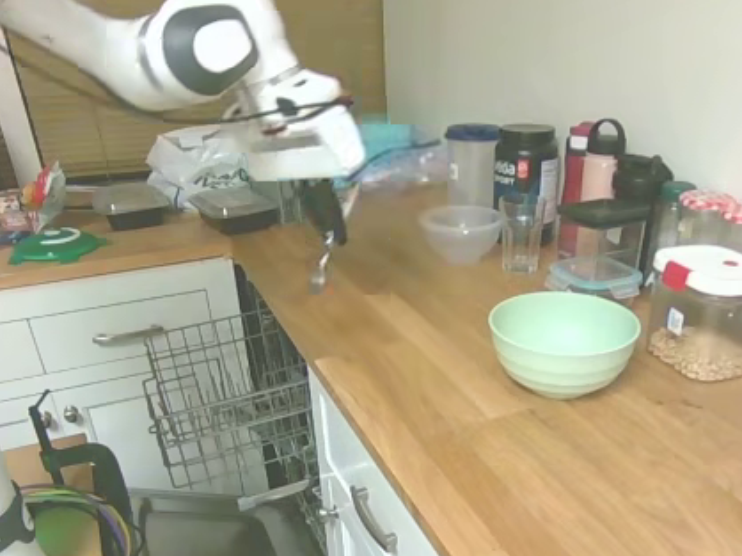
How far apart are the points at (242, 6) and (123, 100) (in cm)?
17.5
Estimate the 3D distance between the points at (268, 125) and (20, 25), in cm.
26.1
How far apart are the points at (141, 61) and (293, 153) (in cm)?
19.5
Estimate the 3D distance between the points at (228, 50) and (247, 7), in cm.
6.8
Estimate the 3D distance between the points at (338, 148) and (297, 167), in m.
0.093
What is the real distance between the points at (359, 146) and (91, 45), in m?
0.300
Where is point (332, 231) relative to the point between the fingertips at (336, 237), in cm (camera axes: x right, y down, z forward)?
-0.1, -0.3, -2.1
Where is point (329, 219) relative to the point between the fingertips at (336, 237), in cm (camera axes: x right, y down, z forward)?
-0.4, -1.7, -3.3
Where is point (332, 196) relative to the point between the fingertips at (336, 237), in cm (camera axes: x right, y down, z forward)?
0.2, -4.6, -3.9
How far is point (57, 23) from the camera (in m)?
0.706
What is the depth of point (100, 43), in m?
0.749
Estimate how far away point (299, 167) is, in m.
0.873
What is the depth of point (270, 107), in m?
0.805
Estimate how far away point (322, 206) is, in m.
0.907
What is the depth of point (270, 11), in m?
0.779
